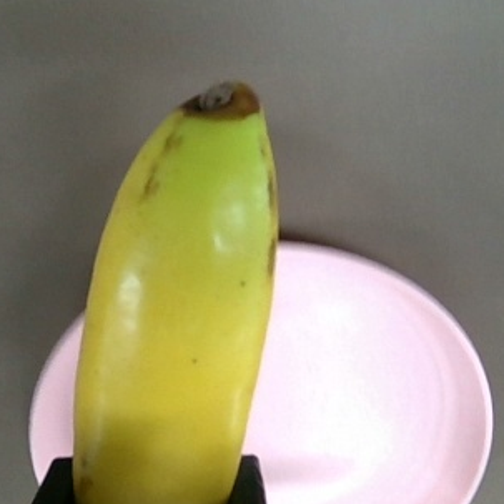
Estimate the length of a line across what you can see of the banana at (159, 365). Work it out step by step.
Physical size ≈ 3.6 cm
Edges: (81, 355), (255, 378)
Size in pixels = √((255 - 81)² + (378 - 355)²) = 176 px
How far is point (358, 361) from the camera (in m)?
0.277
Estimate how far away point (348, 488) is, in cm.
30.7
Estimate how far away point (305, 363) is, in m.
0.279
